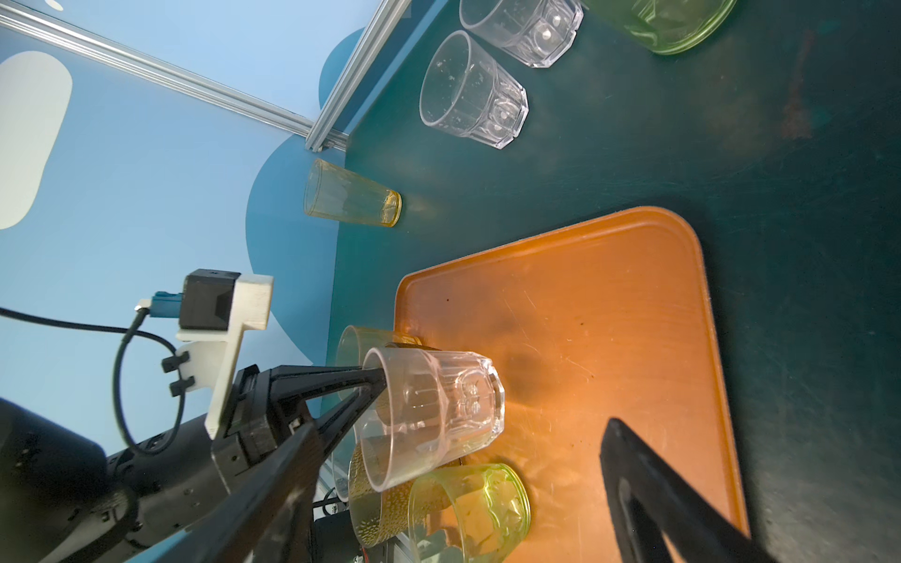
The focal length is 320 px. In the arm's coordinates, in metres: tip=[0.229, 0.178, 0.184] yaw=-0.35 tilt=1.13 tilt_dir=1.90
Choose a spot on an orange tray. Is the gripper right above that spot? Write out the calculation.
Orange tray: pixel (583, 306)
Where the gripper would land: (673, 400)
Error right in the picture: about -0.049 m
Error up in the picture: about 0.062 m
Picture right, in the arm's axes = (cos(yaw), sin(yaw)) = (cos(-0.35), sin(-0.35)) = (0.939, -0.343)
Picture up, in the arm's axes = (-sin(yaw), cos(yaw)) = (0.343, 0.939)
Move = error right * picture right + error up * picture up = -0.049 * (0.939, -0.343) + 0.062 * (0.343, 0.939) = (-0.025, 0.075) m
Goal = tip + move = (0.229, 0.178) + (-0.025, 0.075) = (0.204, 0.253) m
Length of the move = sqrt((-0.025)^2 + 0.075^2) = 0.079 m
Lined up (within 0.02 m)? 0.079 >= 0.02, so no
